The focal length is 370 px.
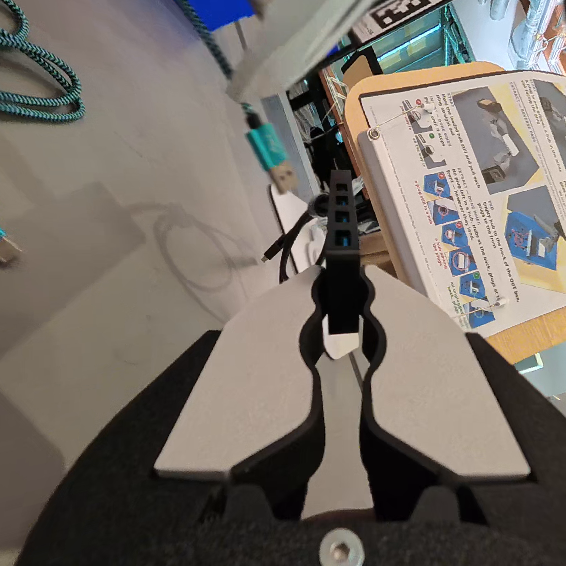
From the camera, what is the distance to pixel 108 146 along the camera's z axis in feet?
0.75

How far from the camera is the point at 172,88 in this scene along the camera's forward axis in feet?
1.06

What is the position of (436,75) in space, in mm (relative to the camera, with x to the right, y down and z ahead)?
(181, -235, 405)

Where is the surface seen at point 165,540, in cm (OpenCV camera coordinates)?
(-1.5, 3.5, 5.2)

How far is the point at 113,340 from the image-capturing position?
0.18 metres

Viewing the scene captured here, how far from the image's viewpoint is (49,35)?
8.83 inches

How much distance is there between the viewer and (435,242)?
1.194 ft

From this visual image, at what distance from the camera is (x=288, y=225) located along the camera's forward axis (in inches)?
17.63

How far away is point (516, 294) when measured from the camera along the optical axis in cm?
36.0

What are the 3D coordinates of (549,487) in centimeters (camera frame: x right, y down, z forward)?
(4.4, 3.4, 5.2)

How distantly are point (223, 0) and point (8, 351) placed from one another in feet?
1.33

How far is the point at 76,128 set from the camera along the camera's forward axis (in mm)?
213

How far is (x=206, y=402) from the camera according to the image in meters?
0.08

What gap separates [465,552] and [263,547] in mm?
27
